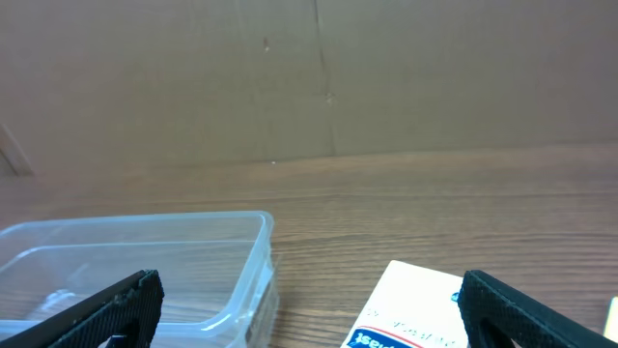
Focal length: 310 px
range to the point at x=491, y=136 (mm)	568
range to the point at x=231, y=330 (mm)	208
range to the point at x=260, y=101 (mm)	626
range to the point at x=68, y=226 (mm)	346
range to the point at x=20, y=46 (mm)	674
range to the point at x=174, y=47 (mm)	611
